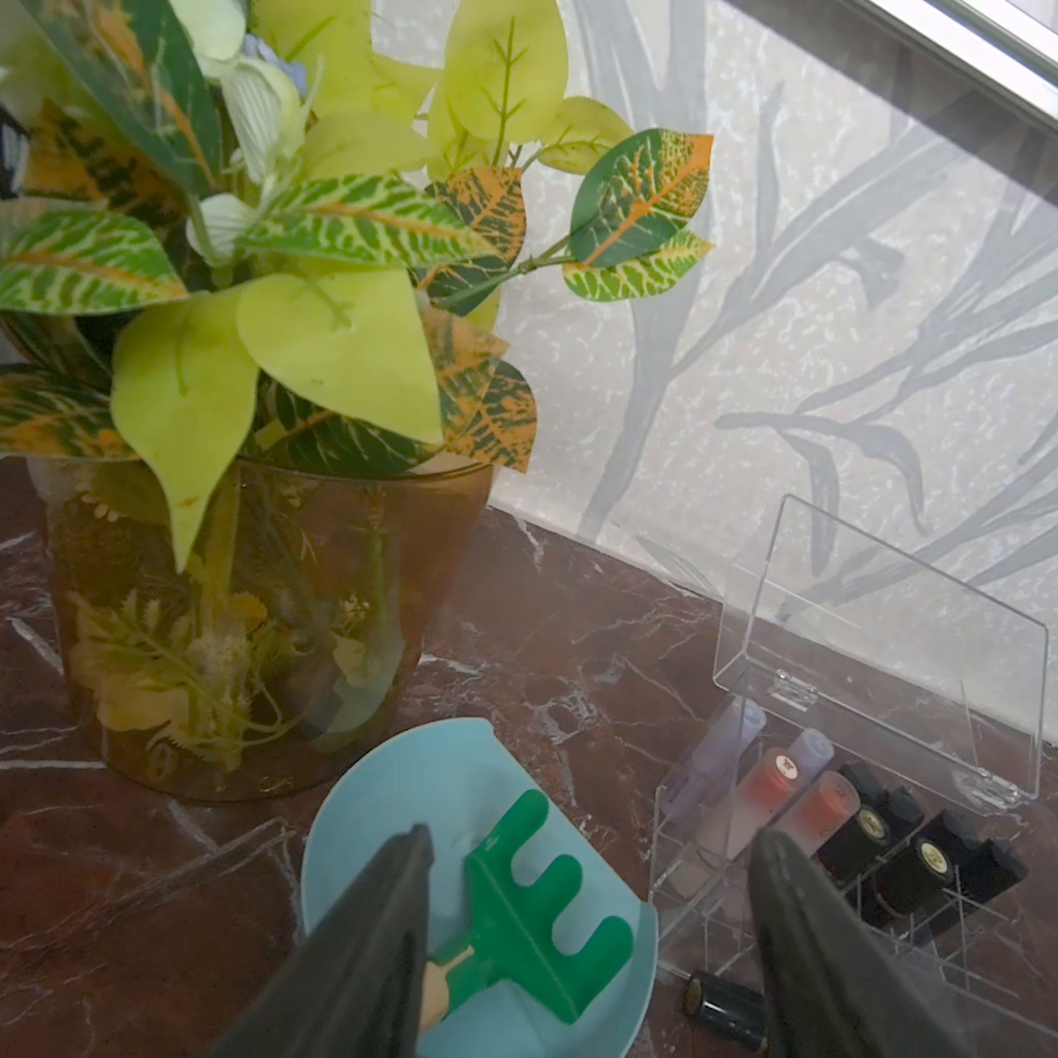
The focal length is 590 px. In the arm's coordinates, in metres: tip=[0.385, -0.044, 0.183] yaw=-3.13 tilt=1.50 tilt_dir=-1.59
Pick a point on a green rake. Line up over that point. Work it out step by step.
Green rake: pixel (531, 897)
Spot straight below the gripper: below the image
Gap right in the image ≈ 0.043 m
Gap up in the image ≈ 0.083 m
Image right, in the arm's axes = (cos(yaw), sin(yaw)) = (cos(-3.13), sin(-3.13)) = (-1.000, -0.012)
Image up, in the arm's axes = (-sin(yaw), cos(yaw)) = (0.012, -1.000)
Move = gap right × image right + gap up × image up = 0.043 × (-1.000, -0.012) + 0.083 × (0.012, -1.000) = (-0.042, -0.084) m
Goal = tip + move = (0.385, -0.044) + (-0.042, -0.084) = (0.343, -0.128) m
Distance to move = √((-0.042)² + (-0.084)²) = 0.094 m
Lined up already (within 0.02 m)? 0.094 ≥ 0.02, so no
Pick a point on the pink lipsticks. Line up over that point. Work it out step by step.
Pink lipsticks: pixel (775, 778)
Spot straight below the gripper: below the image
Gap right in the image ≈ 0.125 m
Gap up in the image ≈ 0.111 m
Image right, in the arm's axes = (cos(yaw), sin(yaw)) = (cos(-3.13), sin(-3.13)) = (-1.000, -0.012)
Image up, in the arm's axes = (-sin(yaw), cos(yaw)) = (0.012, -1.000)
Move = gap right × image right + gap up × image up = 0.125 × (-1.000, -0.012) + 0.111 × (0.012, -1.000) = (-0.124, -0.113) m
Goal = tip + move = (0.385, -0.044) + (-0.124, -0.113) = (0.261, -0.157) m
Distance to move = √((-0.124)² + (-0.113)²) = 0.168 m
Lined up already (within 0.02 m)? 0.168 ≥ 0.02, so no
